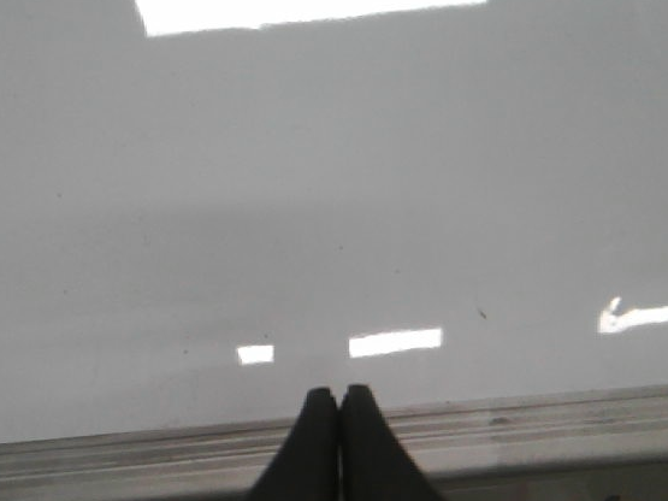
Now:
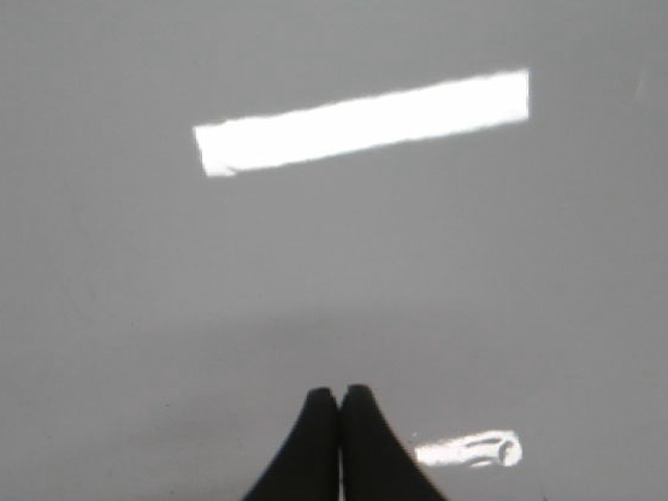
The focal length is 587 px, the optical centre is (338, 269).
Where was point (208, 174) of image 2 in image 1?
out of view
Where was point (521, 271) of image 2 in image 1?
[482, 71]
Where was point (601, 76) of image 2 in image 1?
out of view
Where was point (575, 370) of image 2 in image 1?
[528, 184]
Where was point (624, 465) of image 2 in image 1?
[567, 284]
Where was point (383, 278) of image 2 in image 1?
[323, 68]
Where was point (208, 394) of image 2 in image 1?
[109, 186]
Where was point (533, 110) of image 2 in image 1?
out of view
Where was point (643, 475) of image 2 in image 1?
[585, 295]
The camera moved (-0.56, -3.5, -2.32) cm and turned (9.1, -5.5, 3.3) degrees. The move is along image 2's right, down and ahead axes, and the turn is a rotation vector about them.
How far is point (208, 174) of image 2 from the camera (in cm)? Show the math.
In image 1: out of view, so can't triangulate
Depth by eye ≈ 21.9 cm
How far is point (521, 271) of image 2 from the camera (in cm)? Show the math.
In image 1: (482, 71)
Lens distortion: small
Without the rotation = (482, 71) rotated by (-9.1, 5.5, -3.3) degrees = (527, 157)
Shift in y = 157 - 271 = -114 px
Pixels from centre = 157 - 269 = -112 px
Depth = (focal length × move down - pixels from centre × move ahead) / shift = (587 × (-3.5) - (-112) × (-2.32)) / (-114) = (-2054.5 - 259.84) / (-114) = -2314.34 / (-114) = 20.3 cm
